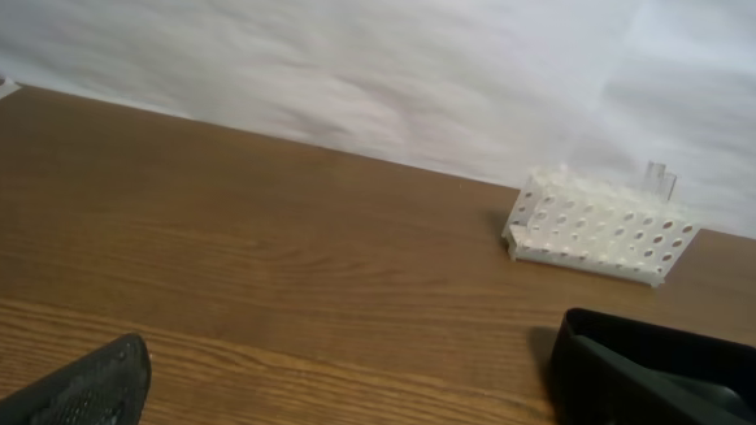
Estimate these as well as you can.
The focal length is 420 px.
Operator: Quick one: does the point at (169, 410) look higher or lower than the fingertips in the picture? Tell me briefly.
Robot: The point at (169, 410) is lower in the picture.
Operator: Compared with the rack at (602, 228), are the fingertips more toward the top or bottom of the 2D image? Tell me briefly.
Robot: The fingertips are closer to the bottom edge than the rack at (602, 228).
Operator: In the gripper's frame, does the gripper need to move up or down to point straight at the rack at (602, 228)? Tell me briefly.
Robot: Go down.
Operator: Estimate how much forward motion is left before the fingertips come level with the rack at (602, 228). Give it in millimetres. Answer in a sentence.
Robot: In the gripper's forward direction, the gap from the tips to the rack measures 341 millimeters.
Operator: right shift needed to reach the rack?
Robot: Yes.
